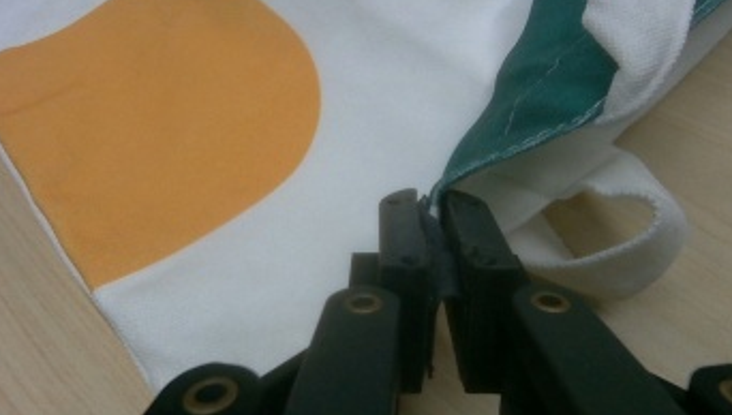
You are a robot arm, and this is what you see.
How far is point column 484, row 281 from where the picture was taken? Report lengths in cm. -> approx. 7.5cm
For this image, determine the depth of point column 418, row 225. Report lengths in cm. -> approx. 9.1cm
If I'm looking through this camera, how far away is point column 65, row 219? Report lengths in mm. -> approx. 172mm
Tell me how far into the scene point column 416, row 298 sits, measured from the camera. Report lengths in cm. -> approx. 7.7cm
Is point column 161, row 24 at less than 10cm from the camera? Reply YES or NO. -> NO
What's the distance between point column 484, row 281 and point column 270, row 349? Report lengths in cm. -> approx. 7.9cm
